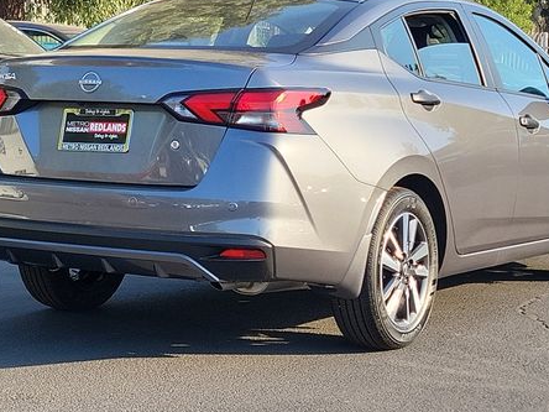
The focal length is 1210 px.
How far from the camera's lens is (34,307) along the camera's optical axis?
6.46 metres

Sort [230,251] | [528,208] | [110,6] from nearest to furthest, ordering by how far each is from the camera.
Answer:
[230,251] → [528,208] → [110,6]

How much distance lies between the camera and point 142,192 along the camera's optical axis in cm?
491

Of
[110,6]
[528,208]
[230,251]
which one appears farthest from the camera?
[110,6]

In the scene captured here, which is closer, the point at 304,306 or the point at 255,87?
the point at 255,87

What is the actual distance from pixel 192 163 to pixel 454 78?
1857 millimetres

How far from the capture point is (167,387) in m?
4.86

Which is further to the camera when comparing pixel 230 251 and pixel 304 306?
pixel 304 306

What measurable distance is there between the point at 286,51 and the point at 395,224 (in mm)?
917

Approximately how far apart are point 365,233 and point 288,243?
440 millimetres

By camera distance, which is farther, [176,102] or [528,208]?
[528,208]

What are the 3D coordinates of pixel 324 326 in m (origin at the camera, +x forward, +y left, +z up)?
(6.07, -0.25, -0.60)

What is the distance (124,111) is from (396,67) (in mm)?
1364

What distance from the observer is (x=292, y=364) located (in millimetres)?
5264

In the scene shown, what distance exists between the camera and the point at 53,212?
5111 mm

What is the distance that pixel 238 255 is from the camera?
4827 millimetres

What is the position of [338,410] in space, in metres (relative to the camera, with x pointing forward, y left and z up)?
(4.58, -0.24, -0.77)

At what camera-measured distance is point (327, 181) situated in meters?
4.97

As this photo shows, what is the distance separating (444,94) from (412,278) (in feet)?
3.09

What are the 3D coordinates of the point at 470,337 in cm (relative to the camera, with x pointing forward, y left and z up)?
(587, -95, -64)

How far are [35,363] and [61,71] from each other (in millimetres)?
1271

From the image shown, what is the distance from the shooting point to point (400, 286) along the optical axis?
5.48 m

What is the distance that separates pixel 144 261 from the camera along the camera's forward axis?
4.92 metres
